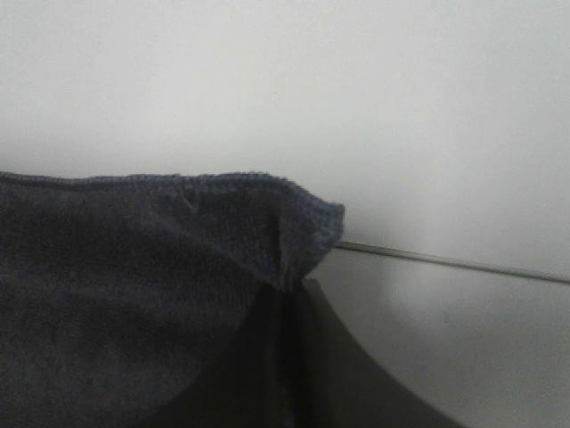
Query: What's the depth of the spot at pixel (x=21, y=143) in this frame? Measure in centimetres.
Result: 23.9
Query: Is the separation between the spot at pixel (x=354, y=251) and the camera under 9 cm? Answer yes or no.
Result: No
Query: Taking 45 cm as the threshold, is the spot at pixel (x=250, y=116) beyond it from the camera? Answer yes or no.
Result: No
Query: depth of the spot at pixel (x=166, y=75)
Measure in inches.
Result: 9.2
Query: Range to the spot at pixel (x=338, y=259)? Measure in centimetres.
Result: 17.3
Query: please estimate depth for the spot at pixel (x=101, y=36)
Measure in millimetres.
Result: 257
